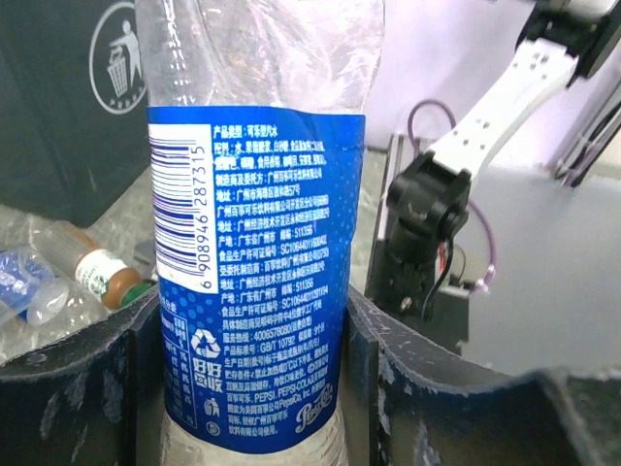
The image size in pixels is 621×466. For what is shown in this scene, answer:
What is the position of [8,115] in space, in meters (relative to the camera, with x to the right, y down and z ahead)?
(-0.320, -0.125, 0.416)

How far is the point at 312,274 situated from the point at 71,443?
5.3 centimetres

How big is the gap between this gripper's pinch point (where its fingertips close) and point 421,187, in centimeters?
35.6

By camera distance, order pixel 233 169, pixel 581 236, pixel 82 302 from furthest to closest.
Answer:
pixel 581 236 > pixel 82 302 > pixel 233 169

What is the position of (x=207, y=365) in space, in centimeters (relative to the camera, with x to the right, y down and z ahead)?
(-2.2, 2.9, 8.9)

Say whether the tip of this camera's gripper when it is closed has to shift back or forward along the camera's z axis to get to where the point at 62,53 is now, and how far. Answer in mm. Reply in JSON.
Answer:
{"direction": "forward", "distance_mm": 251}

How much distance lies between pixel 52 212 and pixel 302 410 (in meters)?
0.568

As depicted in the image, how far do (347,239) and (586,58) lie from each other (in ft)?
1.714

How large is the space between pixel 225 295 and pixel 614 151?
92.4 cm

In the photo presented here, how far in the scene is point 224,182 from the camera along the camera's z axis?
0.078 metres

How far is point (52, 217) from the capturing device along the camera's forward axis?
55.3 centimetres

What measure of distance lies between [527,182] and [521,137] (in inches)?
3.03

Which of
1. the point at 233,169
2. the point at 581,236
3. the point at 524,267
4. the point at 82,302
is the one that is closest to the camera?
the point at 233,169

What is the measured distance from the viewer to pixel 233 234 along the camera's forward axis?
8.1cm

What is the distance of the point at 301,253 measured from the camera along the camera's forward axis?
88mm

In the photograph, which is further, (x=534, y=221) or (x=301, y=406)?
(x=534, y=221)

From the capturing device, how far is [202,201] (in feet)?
0.262

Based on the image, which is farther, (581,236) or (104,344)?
(581,236)

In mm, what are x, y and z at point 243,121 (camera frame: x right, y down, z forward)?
(-12, -20, 76)

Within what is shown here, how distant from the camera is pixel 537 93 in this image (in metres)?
0.468

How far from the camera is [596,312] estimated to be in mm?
555

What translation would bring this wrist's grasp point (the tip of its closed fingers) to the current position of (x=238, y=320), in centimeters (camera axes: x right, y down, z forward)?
(0.3, 0.0, -6.2)

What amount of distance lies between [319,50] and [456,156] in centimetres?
41.1

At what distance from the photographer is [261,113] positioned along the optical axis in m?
0.077

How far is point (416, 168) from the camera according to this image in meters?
0.480

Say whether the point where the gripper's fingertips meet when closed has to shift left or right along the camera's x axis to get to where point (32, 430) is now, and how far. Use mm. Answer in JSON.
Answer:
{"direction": "left", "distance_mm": 19}
